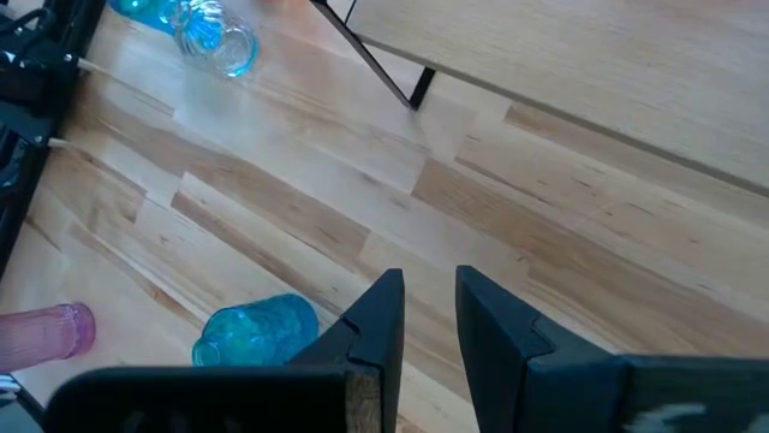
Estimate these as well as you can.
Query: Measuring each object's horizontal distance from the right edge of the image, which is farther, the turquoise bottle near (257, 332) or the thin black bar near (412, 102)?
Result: the turquoise bottle
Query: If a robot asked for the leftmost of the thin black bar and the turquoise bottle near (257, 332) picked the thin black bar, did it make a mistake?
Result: yes
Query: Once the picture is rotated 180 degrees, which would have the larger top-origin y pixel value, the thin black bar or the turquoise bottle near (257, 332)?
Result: the thin black bar
